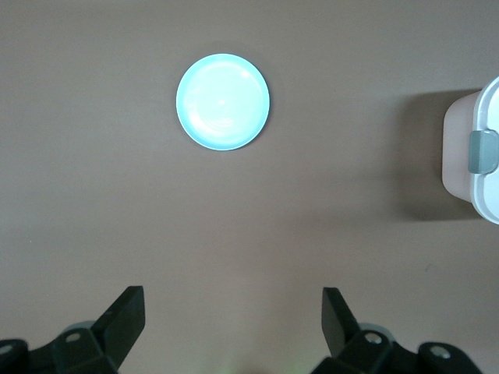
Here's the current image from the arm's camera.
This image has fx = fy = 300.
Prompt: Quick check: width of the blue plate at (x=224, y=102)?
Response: Roughly 18.7 cm.

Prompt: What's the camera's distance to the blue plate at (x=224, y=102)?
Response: Roughly 60.5 cm.

